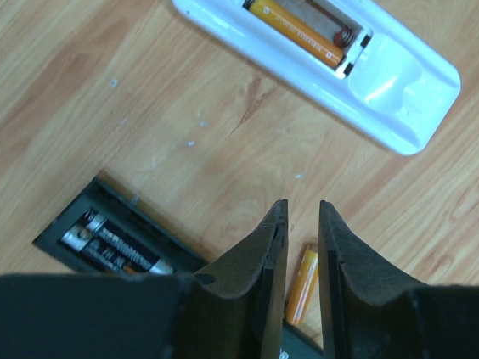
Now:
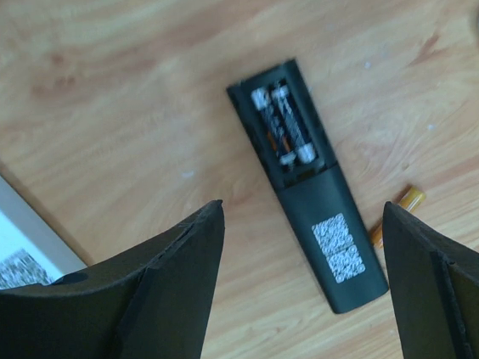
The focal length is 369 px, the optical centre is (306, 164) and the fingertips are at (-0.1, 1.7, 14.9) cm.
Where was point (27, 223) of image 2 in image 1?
out of view
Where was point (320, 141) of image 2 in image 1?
[170, 252]
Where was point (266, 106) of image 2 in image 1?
[85, 244]
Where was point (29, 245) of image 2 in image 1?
out of view
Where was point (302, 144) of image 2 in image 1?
[149, 266]
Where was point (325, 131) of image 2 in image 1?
[177, 235]
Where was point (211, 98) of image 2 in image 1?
[24, 258]
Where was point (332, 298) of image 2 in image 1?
out of view
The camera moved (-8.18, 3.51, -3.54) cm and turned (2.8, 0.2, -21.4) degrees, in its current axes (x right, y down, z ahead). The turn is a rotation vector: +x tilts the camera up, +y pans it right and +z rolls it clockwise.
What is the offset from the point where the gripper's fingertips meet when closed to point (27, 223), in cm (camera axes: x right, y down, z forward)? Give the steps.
In image 1: out of view, so can't triangulate
Depth ≈ 18.6 cm
Right of the camera ≈ -14.3 cm
Down from the camera ≈ 3.0 cm
Offset = (right, down, depth) − fingertips = (-14.3, 3.0, 18.6) − (-0.1, 1.7, 14.9) = (-14.2, 1.3, 3.7) cm
Would closing now pinch that exact spot? no
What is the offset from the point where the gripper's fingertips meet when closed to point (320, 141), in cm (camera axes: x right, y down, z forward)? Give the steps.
In image 1: (170, 252)
Lens distortion: small
With the camera's turn undone = (170, 252) rotated by (-2.8, -0.2, 21.4) degrees = (141, 214)
Parallax in x = 141 − 320 = -179 px
Pixels from centre = 141 − 306 = -165 px
Depth = (focal length × move right − pixels from centre × move ahead) / parallax = (369 × (-8.18) − (-165) × (-3.54)) / (-179) = (-3018.42 − 584.1) / (-179) = -3602.52 / (-179) = 20.1 cm
Right of the camera = (x − centre x) × depth / focal length = (320 − 306) × 20.1 / 369 = 0.8 cm
Down from the camera = (y − centre y) × depth / focal length = (141 − 164) × 20.1 / 369 = -1.3 cm
Offset = (right, down, depth) − fingertips = (0.8, -1.3, 20.1) − (-0.1, 1.7, 14.9) = (0.9, -3.0, 5.2) cm
Would closing now pinch that exact spot? no
